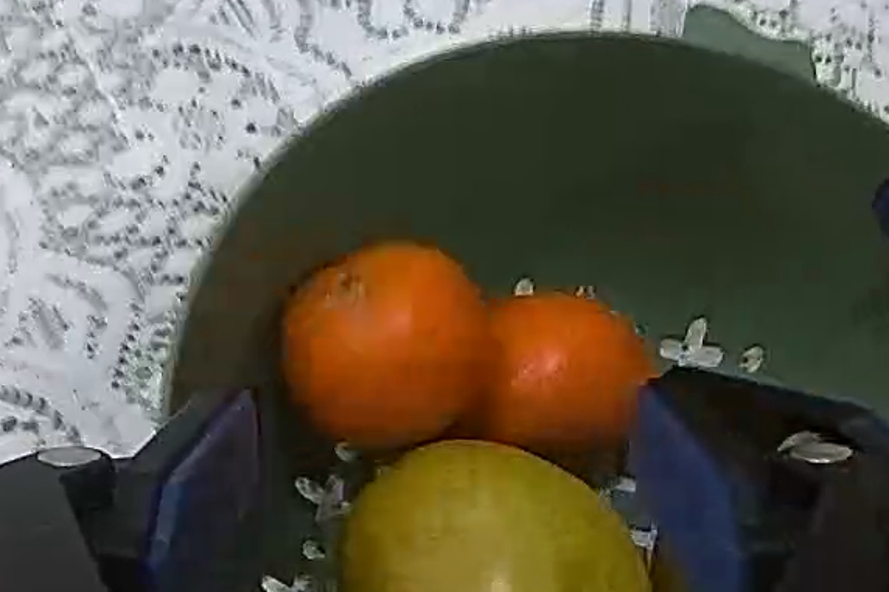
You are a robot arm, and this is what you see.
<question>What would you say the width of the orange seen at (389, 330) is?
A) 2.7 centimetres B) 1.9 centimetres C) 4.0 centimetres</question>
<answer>C)</answer>
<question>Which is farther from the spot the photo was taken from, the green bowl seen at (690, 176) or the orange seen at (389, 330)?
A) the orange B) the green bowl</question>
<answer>B)</answer>
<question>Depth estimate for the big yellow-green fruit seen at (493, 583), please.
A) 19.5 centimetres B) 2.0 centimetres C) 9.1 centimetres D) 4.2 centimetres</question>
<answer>A)</answer>
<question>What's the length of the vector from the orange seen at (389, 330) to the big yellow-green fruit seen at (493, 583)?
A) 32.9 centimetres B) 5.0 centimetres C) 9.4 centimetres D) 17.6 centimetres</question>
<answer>B)</answer>
